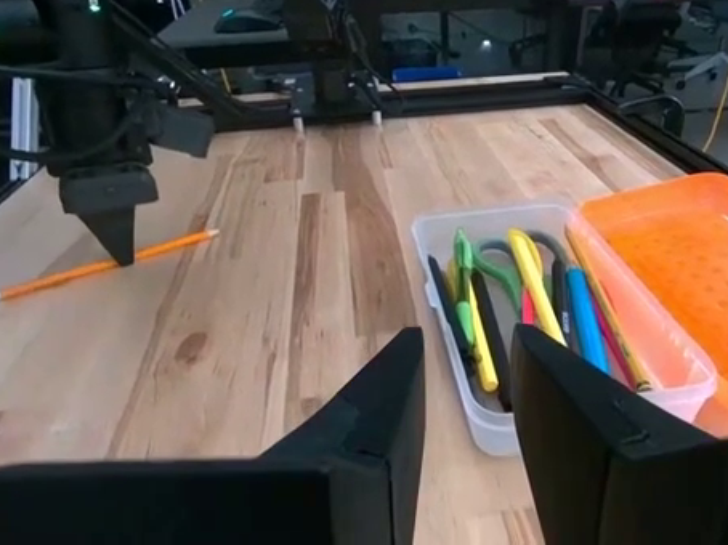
| pre-approach gripper alignment for the box seen at (679, 366) | right: 5.4 inches and down: 4.0 inches |
| the yellow pen seen at (521, 242) distance (gripper tips) | 11.0 inches |
| the box seen at (679, 366) distance along gripper axis | 6.1 inches |
